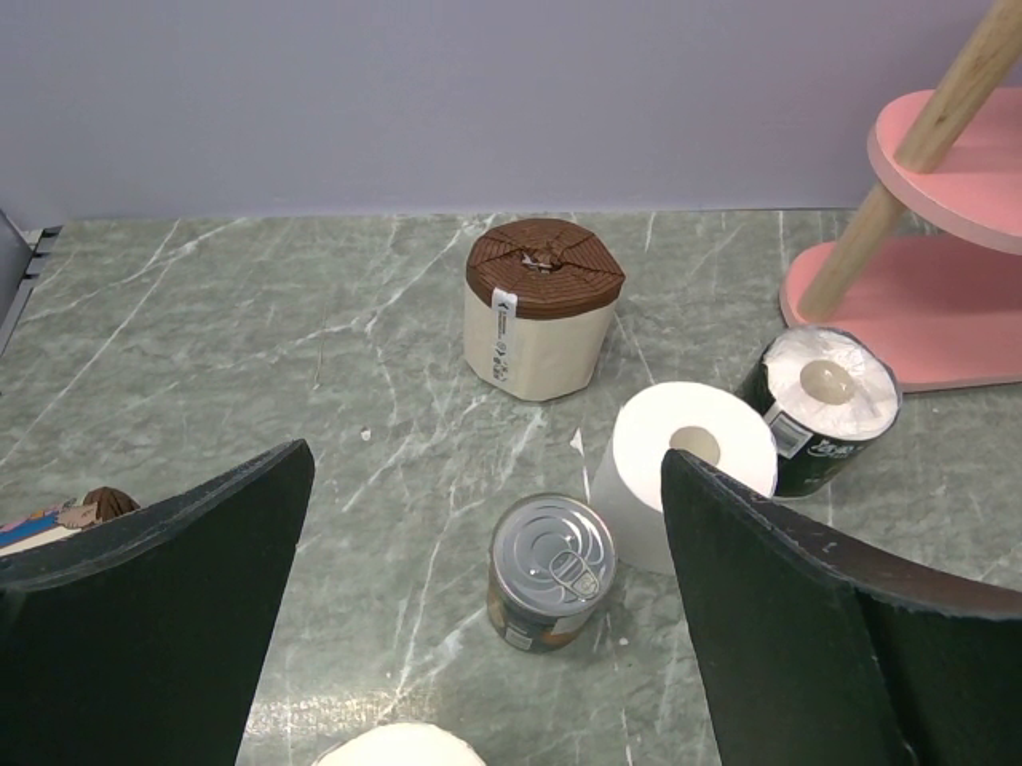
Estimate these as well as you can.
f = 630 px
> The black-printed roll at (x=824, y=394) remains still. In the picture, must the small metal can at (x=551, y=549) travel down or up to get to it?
Up.
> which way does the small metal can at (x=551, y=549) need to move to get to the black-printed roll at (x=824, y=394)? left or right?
Right.
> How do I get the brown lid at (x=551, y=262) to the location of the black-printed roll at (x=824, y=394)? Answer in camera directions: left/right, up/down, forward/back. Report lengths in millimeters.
192 millimetres to the right, 102 millimetres down, 42 millimetres back.
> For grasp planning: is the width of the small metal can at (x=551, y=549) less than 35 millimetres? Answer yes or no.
No.
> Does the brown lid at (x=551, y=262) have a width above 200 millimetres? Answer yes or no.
No.
